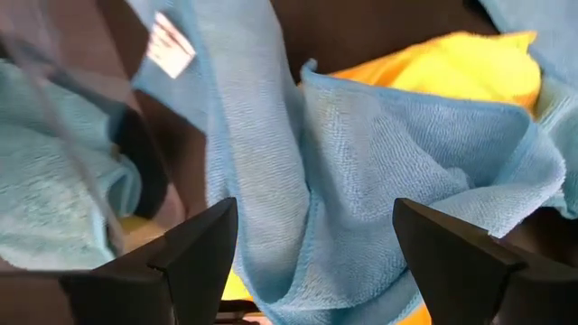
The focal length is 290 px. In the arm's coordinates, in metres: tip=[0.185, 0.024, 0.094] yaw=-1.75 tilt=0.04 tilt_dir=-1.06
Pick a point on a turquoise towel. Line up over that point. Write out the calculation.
Turquoise towel: pixel (362, 162)
Spot straight below the gripper: (308, 177)
Gap right in the image ≈ 0.028 m
Gap up in the image ≈ 0.006 m
Image right, in the arm's axes = (cos(yaw), sin(yaw)) = (cos(-1.75), sin(-1.75)) = (-0.178, -0.984)
Image up, in the arm's axes = (-sin(yaw), cos(yaw)) = (0.984, -0.178)
Move = gap right * image right + gap up * image up = 0.028 * (-0.178, -0.984) + 0.006 * (0.984, -0.178) = (0.001, -0.029) m
New position = tip + move = (0.185, 0.024) + (0.001, -0.029) = (0.186, -0.005) m
Length of the move = sqrt(0.001^2 + (-0.029)^2) = 0.029 m
Lined up already (within 0.02 m)? 0.029 >= 0.02, so no
